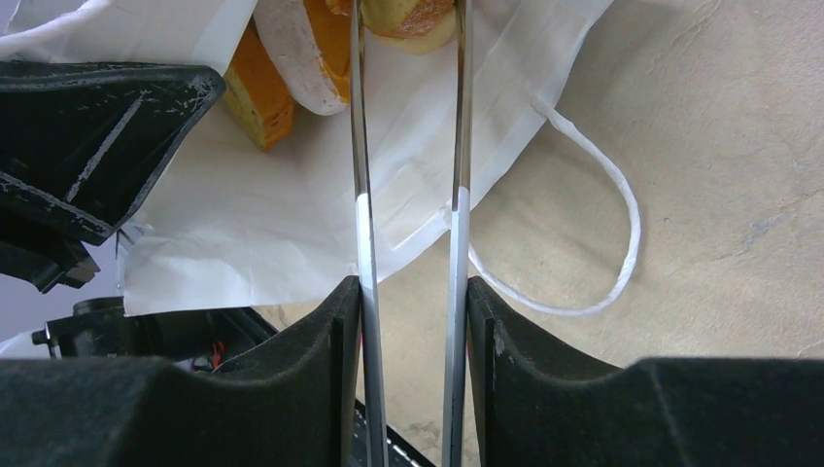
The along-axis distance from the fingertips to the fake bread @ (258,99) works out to 149 millimetres.
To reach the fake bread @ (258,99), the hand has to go left.
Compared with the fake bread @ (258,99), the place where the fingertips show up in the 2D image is lower.
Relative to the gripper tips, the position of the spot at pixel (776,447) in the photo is lower.
